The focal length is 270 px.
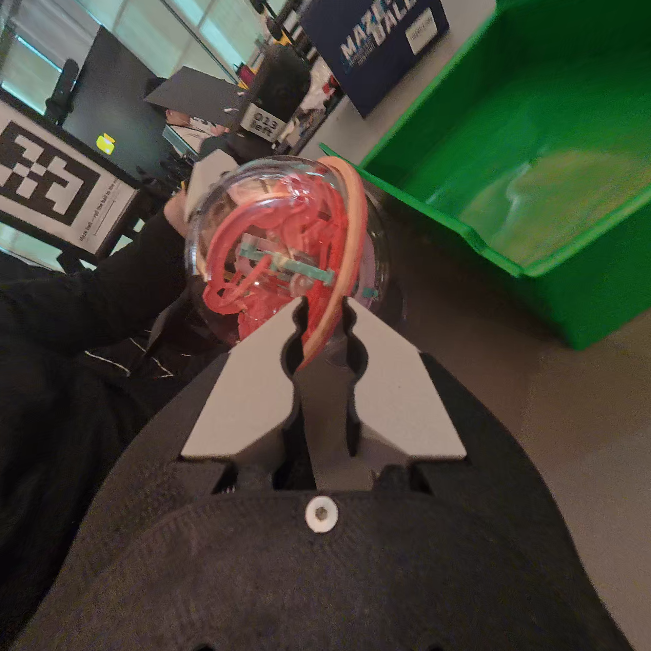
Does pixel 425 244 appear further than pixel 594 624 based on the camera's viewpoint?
Yes

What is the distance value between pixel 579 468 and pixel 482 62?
366 mm

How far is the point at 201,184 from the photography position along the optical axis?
8.50 inches

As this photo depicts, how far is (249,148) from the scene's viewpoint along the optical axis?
276mm

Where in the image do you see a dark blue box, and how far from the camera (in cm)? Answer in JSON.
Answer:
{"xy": [373, 49], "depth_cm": 43.0}

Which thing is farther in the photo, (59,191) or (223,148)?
(59,191)

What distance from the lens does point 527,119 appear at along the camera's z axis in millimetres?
242

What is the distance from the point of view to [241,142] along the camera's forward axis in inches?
10.78

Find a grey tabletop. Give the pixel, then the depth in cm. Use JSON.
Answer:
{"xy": [528, 405], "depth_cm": 15.5}

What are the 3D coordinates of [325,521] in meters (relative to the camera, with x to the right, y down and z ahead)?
(0.000, 0.038, 0.053)

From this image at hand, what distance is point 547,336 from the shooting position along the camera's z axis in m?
0.164

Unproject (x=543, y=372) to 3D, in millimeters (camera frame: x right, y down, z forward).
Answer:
(125, 27, 157)

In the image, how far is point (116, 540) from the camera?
4.9cm

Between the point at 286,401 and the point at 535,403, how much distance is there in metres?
0.152

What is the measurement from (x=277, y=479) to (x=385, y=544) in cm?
24.3

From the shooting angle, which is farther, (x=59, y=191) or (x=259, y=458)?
(x=59, y=191)

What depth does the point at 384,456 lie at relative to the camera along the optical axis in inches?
2.69

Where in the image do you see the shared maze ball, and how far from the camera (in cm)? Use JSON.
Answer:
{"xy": [281, 253], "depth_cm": 15.7}

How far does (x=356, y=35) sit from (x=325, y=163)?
1.353 feet

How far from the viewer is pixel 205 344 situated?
0.636 metres
